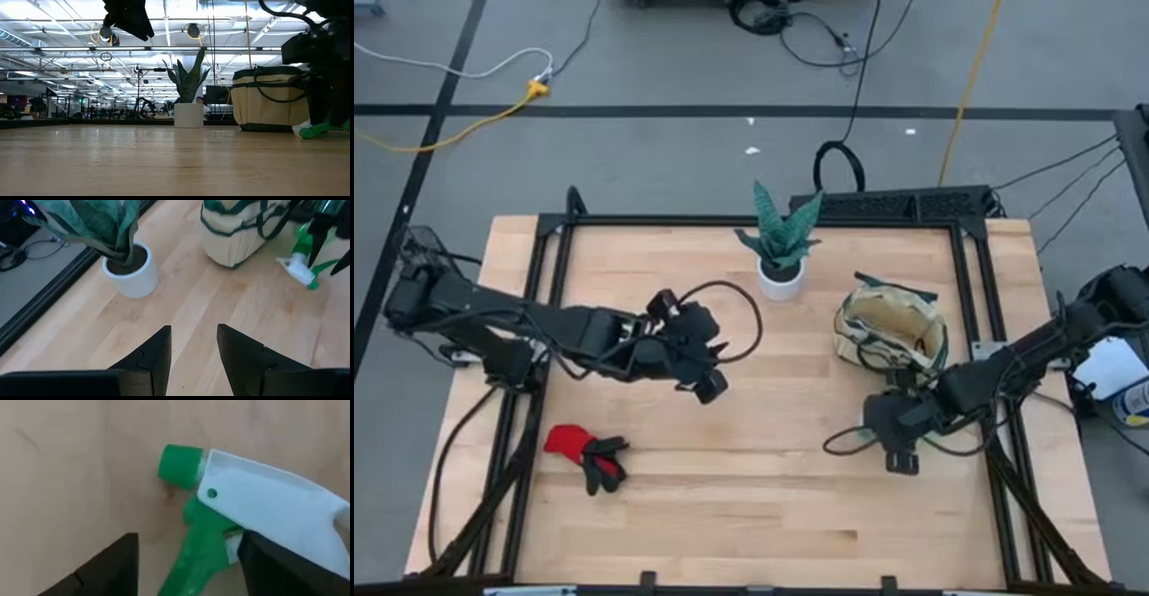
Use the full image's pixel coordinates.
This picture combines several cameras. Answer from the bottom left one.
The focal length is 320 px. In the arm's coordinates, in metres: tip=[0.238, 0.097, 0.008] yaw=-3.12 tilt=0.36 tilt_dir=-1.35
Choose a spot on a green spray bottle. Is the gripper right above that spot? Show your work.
Green spray bottle: at (268, 524)
Going straight down, the gripper lands at: (189, 544)
Error right in the picture ≈ 0.024 m
Error up in the picture ≈ 0.007 m
Picture right, in the arm's axes = (cos(yaw), sin(yaw)) = (cos(-3.12), sin(-3.12)) = (-1.000, -0.022)
Picture up, in the arm's axes = (-sin(yaw), cos(yaw)) = (0.022, -1.000)
Move = error right × picture right + error up × picture up = 0.024 × (-1.000, -0.022) + 0.007 × (0.022, -1.000) = (-0.024, -0.008) m
New position = tip + move = (0.238, 0.097) + (-0.024, -0.008) = (0.214, 0.089) m
Length of the move = √((-0.024)² + (-0.008)²) = 0.025 m
Lined up (within 0.02 m)? 0.025 ≥ 0.02, so no
